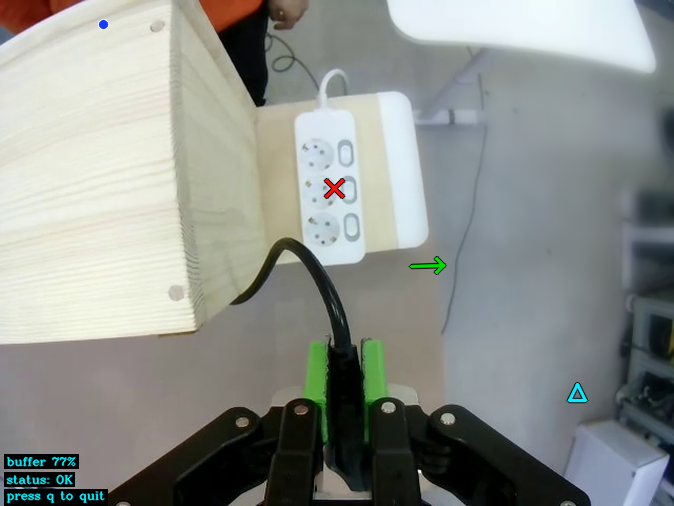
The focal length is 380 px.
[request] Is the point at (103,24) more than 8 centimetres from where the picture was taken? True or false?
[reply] True
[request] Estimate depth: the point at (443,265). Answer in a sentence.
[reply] The depth is 146 centimetres.
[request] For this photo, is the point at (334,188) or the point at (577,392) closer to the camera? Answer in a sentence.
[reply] Pretty sure it's the point at (334,188).
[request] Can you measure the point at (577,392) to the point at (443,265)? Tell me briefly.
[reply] 99 centimetres or so.
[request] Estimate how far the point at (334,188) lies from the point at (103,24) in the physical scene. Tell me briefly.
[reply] approx 29 centimetres
